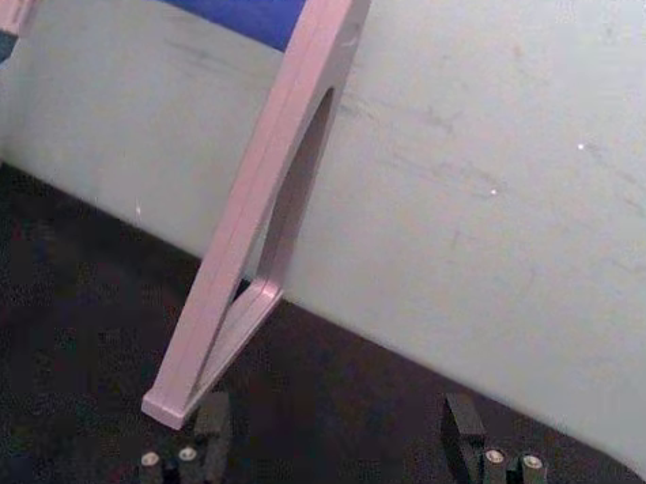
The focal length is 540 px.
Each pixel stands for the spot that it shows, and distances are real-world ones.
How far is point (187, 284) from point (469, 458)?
0.315 m

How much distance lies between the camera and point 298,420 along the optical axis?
1.111 feet

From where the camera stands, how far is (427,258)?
0.417 m

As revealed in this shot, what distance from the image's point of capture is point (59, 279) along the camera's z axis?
1.224 feet

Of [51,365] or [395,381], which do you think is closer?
[51,365]

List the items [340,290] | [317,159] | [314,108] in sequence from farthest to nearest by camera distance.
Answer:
1. [340,290]
2. [317,159]
3. [314,108]

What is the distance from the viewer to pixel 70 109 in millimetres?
454

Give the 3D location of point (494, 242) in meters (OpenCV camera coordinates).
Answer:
(0.127, 0.001, 0.400)

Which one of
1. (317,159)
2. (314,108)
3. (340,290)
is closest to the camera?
(314,108)

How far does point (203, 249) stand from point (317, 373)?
157 mm

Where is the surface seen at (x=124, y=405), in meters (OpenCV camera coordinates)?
(-0.113, 0.093, 0.302)

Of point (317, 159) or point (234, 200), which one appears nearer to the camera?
point (234, 200)

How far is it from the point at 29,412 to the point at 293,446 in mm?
147

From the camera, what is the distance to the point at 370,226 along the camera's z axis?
420 mm

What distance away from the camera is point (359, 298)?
443 mm

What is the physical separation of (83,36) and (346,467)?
1.256ft

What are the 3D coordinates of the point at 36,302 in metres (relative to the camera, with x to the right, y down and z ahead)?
(-0.188, 0.040, 0.346)

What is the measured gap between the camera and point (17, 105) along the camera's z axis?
46.6 centimetres

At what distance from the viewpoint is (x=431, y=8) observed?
14.01 inches

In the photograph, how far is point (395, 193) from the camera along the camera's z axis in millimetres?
406

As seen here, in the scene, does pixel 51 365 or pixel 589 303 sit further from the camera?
pixel 589 303

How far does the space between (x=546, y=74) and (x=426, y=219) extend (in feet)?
0.420

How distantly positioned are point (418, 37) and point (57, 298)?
0.302 metres
